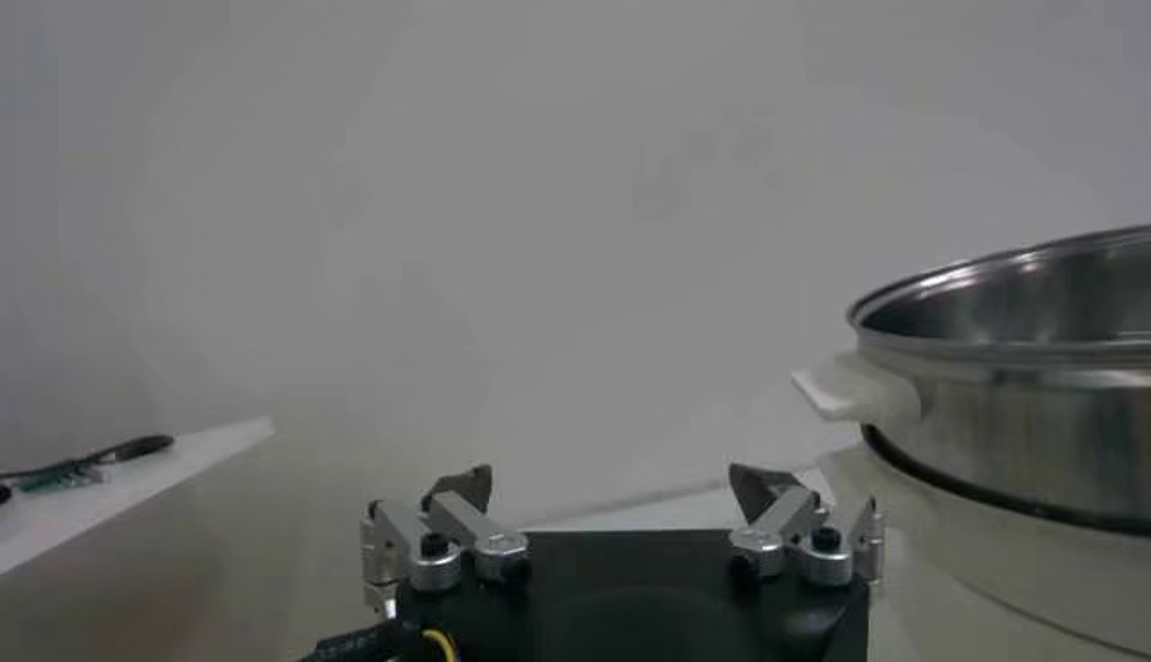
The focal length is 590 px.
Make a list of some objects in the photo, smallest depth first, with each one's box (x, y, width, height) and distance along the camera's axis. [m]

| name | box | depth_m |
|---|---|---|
| stainless steel pot | [793, 227, 358, 307] | 0.231 |
| black cable | [0, 435, 174, 45] | 0.548 |

